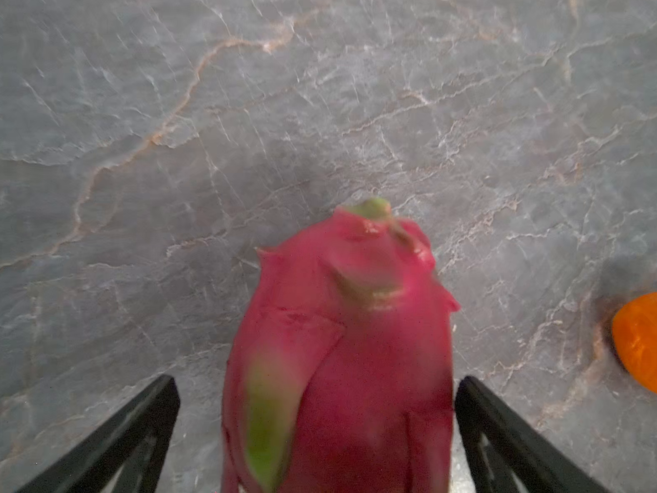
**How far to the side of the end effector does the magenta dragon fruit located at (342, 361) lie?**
right by 9 mm

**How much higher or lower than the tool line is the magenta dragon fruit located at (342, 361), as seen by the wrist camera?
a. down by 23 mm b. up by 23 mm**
b

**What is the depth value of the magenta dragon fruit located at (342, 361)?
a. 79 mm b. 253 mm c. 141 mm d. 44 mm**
a

